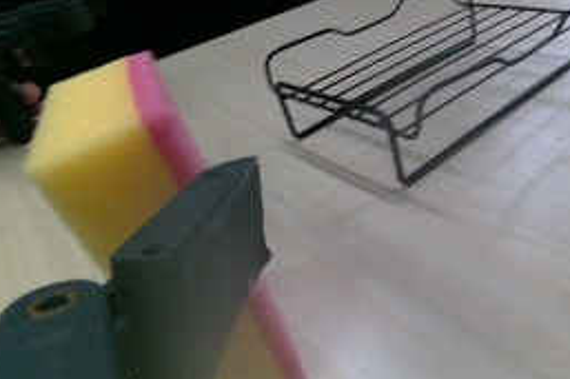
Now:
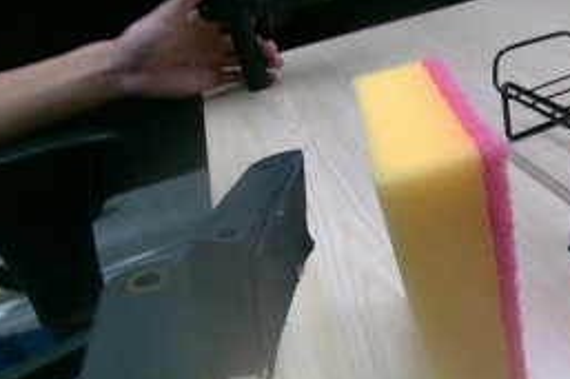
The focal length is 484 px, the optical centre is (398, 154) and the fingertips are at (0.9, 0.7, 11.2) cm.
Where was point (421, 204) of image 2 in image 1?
[91, 185]
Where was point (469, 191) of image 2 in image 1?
[141, 162]
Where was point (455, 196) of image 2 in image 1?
[127, 169]
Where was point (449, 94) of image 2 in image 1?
[137, 79]
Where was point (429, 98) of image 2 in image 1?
[115, 87]
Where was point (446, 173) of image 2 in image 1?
[106, 149]
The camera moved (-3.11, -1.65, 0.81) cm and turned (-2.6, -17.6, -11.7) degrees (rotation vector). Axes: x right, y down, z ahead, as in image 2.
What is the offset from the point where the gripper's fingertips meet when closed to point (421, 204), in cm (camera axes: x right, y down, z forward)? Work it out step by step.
Match in image 1: (91, 185)
Lens distortion: small
Without the rotation = (91, 185) rotated by (2.6, 17.6, 11.7) degrees = (271, 119)
Parallax in x = 271 − 421 = -150 px
Pixels from centre = 271 − 398 = -127 px
Depth = (focal length × move right − pixels from centre × move ahead) / parallax = (484 × (-3.11) − (-127) × 0.81) / (-150) = (-1505.24 − (-102.87)) / (-150) = -1402.37 / (-150) = 9.3 cm
Right of the camera = (x − centre x) × depth / focal length = (421 − 398) × 9.3 / 484 = 0.4 cm
Down from the camera = (y − centre y) × depth / focal length = (204 − 154) × 9.3 / 484 = 1.0 cm
From the fingertips = (right, down, depth) − fingertips = (0.4, 1.0, 9.3) − (0.9, 0.7, 11.2) = (-0.5, 0.3, -1.9) cm
Between the fingers? yes
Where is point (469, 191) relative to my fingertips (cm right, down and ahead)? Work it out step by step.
Match in image 1: (141, 162)
Lens distortion: small
Without the rotation = (141, 162) rotated by (2.6, 17.6, 11.7) degrees = (314, 107)
Parallax in x = 314 − 469 = -155 px
Pixels from centre = 314 − 398 = -84 px
Depth = (focal length × move right − pixels from centre × move ahead) / parallax = (484 × (-3.11) − (-84) × 0.81) / (-155) = (-1505.24 − (-68.04)) / (-155) = -1437.2 / (-155) = 9.3 cm
Right of the camera = (x − centre x) × depth / focal length = (469 − 398) × 9.3 / 484 = 1.4 cm
Down from the camera = (y − centre y) × depth / focal length = (191 − 154) × 9.3 / 484 = 0.7 cm
From the fingertips = (right, down, depth) − fingertips = (1.4, 0.7, 9.3) − (0.9, 0.7, 11.2) = (0.5, 0.0, -1.9) cm
Between the fingers? yes
